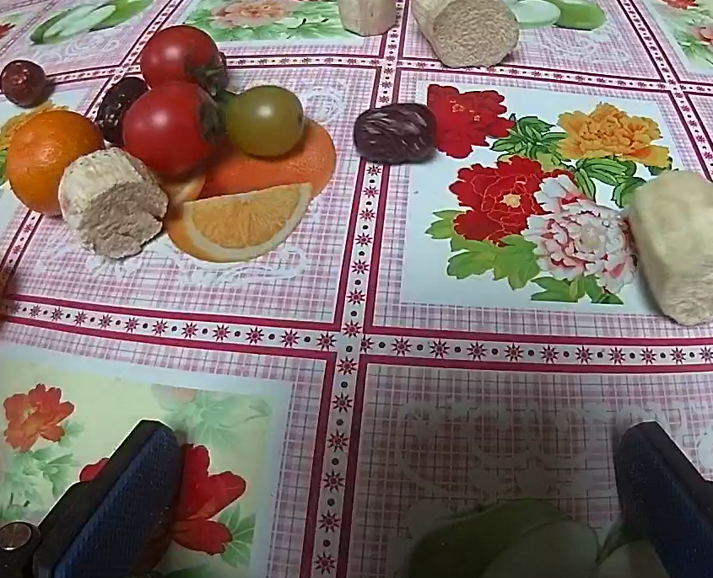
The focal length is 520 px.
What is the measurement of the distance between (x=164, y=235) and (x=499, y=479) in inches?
4.59

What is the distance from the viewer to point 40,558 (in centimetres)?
6.3

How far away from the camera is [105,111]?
0.166 metres

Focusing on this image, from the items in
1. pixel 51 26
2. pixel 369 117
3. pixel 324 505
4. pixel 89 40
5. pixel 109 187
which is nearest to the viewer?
pixel 324 505

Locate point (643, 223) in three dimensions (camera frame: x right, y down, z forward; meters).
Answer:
(0.077, -0.017, 0.123)

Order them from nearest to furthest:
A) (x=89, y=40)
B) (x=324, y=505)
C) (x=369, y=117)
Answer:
(x=324, y=505), (x=369, y=117), (x=89, y=40)

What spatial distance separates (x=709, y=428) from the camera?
104mm

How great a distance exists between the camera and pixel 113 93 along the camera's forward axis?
0.169 meters

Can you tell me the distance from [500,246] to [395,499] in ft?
0.245

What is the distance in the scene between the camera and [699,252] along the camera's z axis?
10.7cm

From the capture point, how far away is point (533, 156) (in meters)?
0.160

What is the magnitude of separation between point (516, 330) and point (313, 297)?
5.3cm

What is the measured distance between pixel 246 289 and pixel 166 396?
0.036 m

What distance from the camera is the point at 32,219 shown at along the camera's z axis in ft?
0.527

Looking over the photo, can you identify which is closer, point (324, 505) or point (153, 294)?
point (324, 505)

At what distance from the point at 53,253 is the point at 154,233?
0.129 feet

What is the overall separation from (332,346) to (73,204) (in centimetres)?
8.2

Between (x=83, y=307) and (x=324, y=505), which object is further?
(x=83, y=307)

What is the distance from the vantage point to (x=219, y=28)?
21.7cm

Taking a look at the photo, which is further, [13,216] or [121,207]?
[13,216]

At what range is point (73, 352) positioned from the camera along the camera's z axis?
131 mm

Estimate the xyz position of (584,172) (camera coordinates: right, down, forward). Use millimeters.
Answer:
(74, -38, 155)

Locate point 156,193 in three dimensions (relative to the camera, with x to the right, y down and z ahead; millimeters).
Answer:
(-58, -27, 140)
